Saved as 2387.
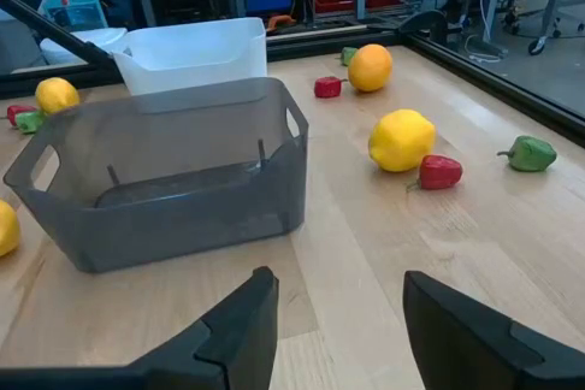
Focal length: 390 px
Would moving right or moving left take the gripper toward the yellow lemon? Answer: right
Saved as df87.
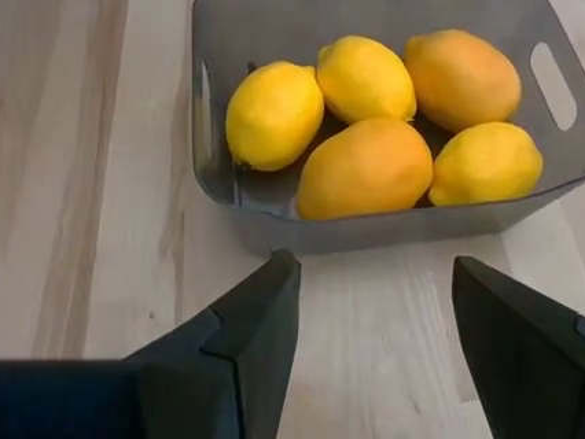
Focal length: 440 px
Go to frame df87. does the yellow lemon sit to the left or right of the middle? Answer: right
